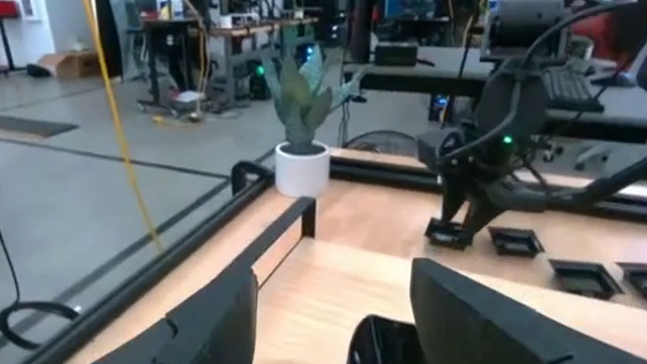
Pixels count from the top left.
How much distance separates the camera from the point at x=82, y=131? Roughly 397.5 cm from the viewpoint.
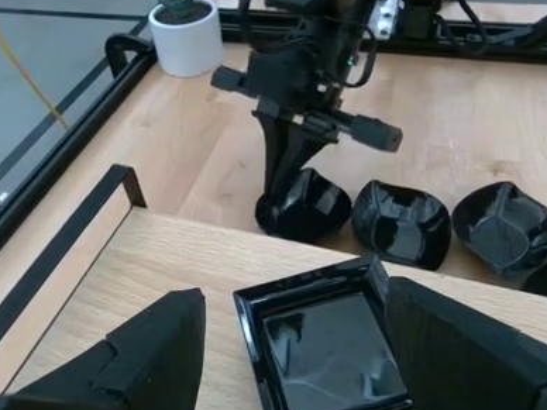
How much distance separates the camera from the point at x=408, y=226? Roughly 39.7 cm from the viewpoint.
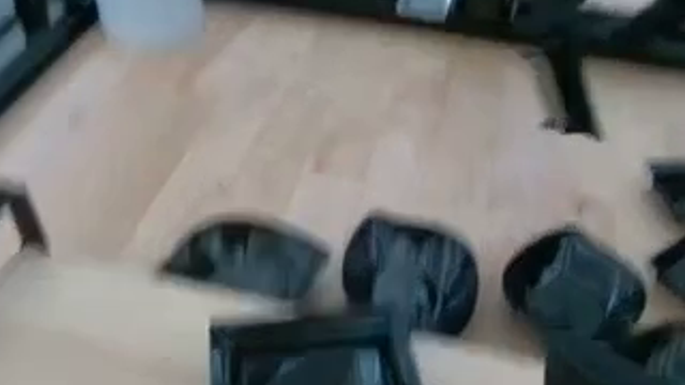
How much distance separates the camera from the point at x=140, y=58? Roughly 64.8 cm from the viewpoint.
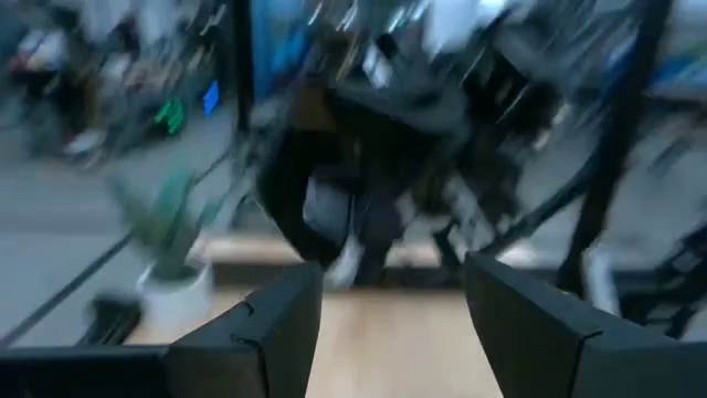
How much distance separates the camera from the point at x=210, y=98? Roughly 447.5 cm from the viewpoint.
